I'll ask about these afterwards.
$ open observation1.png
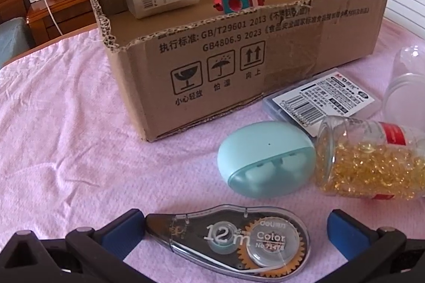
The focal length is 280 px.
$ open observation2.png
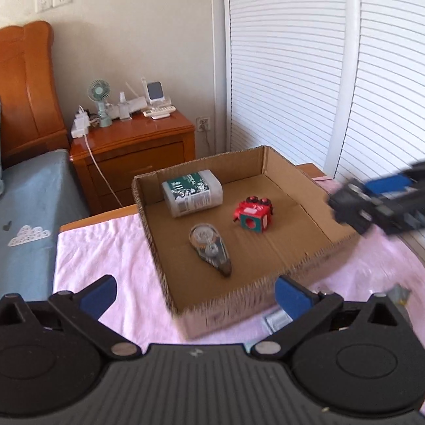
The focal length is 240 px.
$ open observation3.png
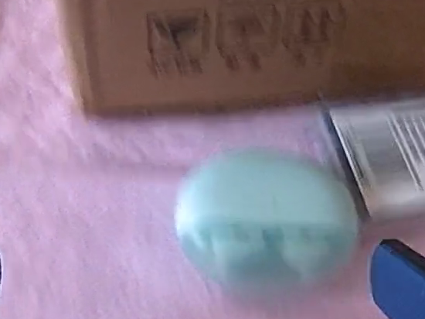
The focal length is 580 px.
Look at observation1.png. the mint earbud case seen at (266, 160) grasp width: 5.8 cm
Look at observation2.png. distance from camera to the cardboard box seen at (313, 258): 23.0 cm
